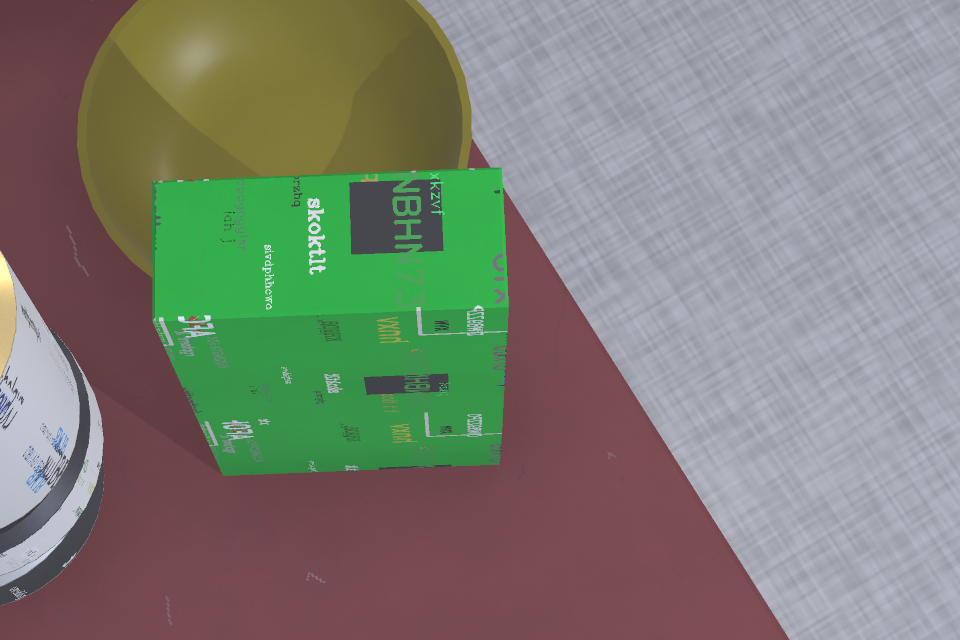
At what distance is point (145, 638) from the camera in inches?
29.63

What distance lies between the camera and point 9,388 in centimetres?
60.6

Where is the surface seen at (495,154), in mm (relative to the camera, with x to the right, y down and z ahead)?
(12, -128, 1800)

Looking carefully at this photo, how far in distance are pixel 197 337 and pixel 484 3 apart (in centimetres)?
125.3

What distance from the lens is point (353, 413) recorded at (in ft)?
2.282

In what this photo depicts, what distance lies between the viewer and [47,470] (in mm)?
675

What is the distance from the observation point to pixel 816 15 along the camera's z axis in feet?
6.018

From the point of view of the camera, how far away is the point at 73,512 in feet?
2.343

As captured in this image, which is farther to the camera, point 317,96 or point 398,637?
point 317,96

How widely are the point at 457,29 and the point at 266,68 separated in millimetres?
1036

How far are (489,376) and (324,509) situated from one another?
0.410 feet

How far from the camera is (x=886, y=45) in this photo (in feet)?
5.995

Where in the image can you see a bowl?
[264,99]

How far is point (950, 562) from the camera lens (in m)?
1.711

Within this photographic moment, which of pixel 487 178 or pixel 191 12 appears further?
pixel 191 12

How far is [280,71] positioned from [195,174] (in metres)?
0.047

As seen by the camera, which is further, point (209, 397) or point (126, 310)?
point (126, 310)

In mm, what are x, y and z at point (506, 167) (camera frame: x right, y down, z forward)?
(20, -117, 1797)
